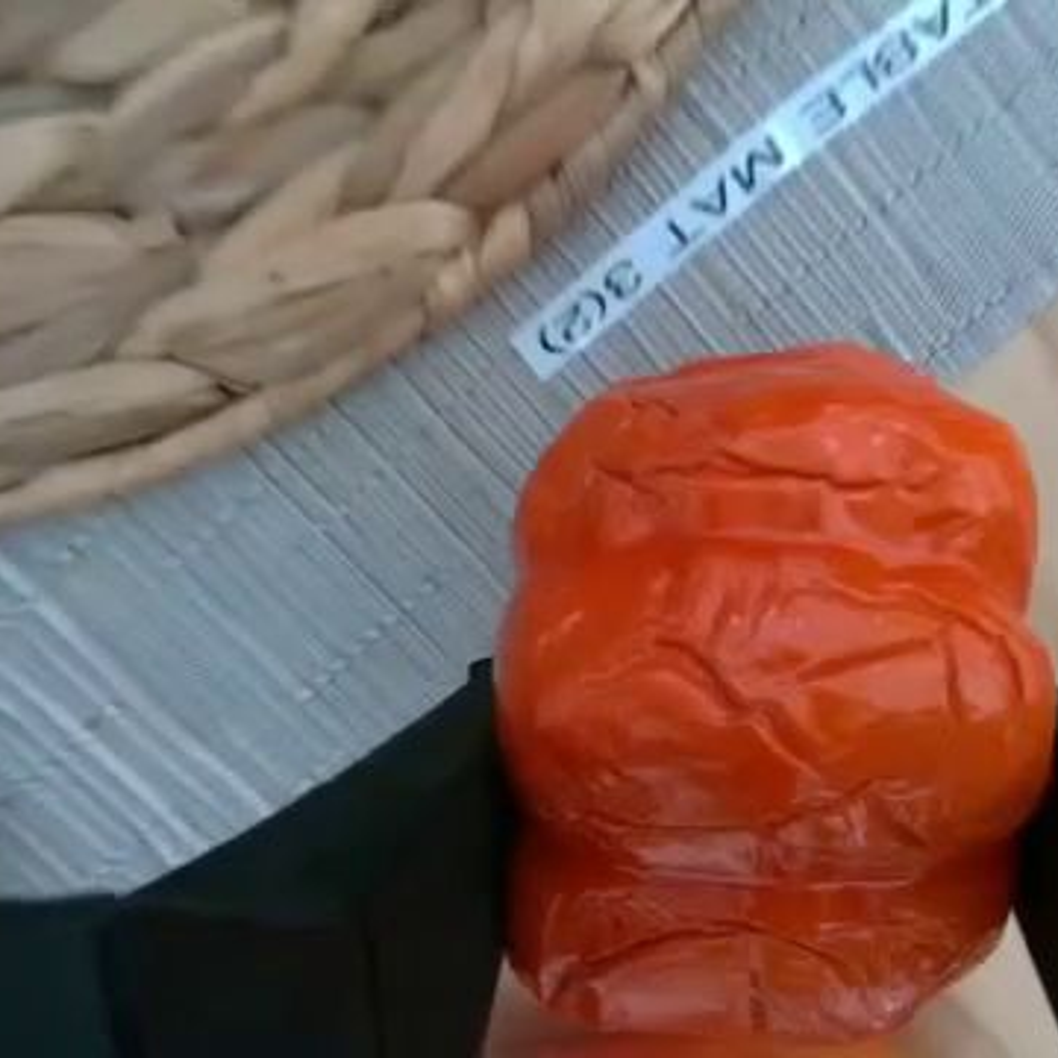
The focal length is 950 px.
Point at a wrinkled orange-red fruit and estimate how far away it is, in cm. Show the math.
Location: (765, 662)
Opposite edges: (495, 700), (1056, 700)
Span in the image = 1056 - 495 = 561 px
Actual span ≈ 4.9 cm
Depth = focal length · actual span / span in the image = 950 · 4.9 / 561 = 8.3 cm
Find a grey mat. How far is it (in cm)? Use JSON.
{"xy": [207, 636], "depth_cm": 16.1}
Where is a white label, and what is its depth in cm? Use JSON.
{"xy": [750, 192], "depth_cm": 15.5}
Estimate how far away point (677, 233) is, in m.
0.15
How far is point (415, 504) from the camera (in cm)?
16.0
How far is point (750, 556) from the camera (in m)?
0.08
